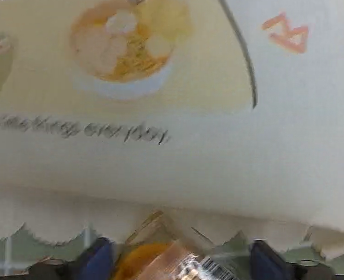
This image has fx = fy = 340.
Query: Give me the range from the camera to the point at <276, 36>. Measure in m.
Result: approximately 0.111 m
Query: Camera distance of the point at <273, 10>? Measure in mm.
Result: approximately 107 mm
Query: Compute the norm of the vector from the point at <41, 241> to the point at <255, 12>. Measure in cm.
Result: approximately 15.5 cm
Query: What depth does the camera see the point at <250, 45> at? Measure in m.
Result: approximately 0.114 m
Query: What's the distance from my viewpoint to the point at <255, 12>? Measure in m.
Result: approximately 0.109 m
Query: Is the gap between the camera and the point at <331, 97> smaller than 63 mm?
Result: no
